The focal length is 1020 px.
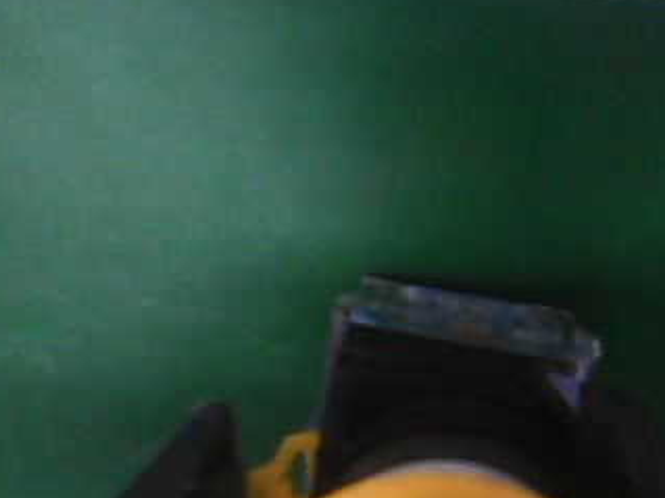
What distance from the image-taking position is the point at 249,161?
15.1 cm

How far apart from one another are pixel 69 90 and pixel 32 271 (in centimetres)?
2.9

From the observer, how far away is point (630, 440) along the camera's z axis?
3.99 inches

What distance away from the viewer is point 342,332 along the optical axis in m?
0.121

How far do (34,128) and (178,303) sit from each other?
33mm

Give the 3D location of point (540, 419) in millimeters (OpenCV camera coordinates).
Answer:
(22, 18, 110)

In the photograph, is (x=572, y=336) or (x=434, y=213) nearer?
(x=572, y=336)

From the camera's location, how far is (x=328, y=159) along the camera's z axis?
0.149 m

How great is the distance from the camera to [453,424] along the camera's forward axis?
0.364ft

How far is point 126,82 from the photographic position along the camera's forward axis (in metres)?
0.150

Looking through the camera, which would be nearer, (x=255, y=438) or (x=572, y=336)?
(x=572, y=336)

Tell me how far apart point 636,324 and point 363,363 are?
53 mm

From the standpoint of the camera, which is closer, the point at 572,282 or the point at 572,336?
the point at 572,336

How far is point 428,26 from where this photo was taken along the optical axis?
143 mm

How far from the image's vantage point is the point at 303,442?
10.2 centimetres

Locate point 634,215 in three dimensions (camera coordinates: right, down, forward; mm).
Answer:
(44, -5, 147)

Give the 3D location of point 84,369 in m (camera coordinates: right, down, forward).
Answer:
(-0.038, 0.019, 0.163)

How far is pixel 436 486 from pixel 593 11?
0.081m

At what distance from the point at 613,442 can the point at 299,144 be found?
6.7cm

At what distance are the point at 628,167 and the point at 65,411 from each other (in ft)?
0.307

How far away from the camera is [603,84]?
0.468 ft
